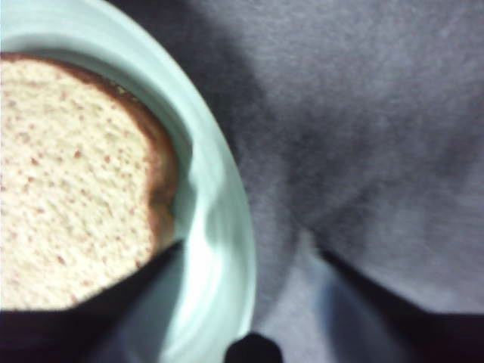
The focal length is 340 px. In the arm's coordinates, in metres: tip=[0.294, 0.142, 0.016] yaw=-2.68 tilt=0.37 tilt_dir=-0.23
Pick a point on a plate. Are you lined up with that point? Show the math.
Plate: at (202, 306)
Spot straight below the gripper: (247, 246)
Offset right in the image ~ -0.021 m
Offset up in the image ~ -0.030 m
Image right, in the arm's axes = (cos(yaw), sin(yaw)) = (cos(-2.68), sin(-2.68)) = (-0.895, -0.445)
Image up, in the arm's axes = (-sin(yaw), cos(yaw)) = (0.445, -0.895)
Move = offset right * image right + offset up * image up = -0.021 * (-0.895, -0.445) + (-0.030) * (0.445, -0.895) = (0.005, 0.036) m
Goal = tip + move = (0.294, 0.142) + (0.005, 0.036) = (0.299, 0.178) m
Length of the move = sqrt(0.005**2 + 0.036**2) = 0.036 m
Lined up (within 0.02 m)? 0.036 >= 0.02, so no
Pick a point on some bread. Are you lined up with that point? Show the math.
Bread: at (89, 165)
Spot straight below the gripper: (247, 246)
Offset right in the image ~ -0.056 m
Offset up in the image ~ 0.030 m
Image right, in the arm's axes = (cos(yaw), sin(yaw)) = (cos(-2.68), sin(-2.68)) = (-0.895, -0.445)
Image up, in the arm's axes = (-sin(yaw), cos(yaw)) = (0.445, -0.895)
Move = offset right * image right + offset up * image up = -0.056 * (-0.895, -0.445) + 0.030 * (0.445, -0.895) = (0.063, -0.002) m
Goal = tip + move = (0.294, 0.142) + (0.063, -0.002) = (0.357, 0.140) m
Length of the move = sqrt(0.063**2 + (-0.002)**2) = 0.063 m
Lined up (within 0.02 m)? 0.063 >= 0.02, so no
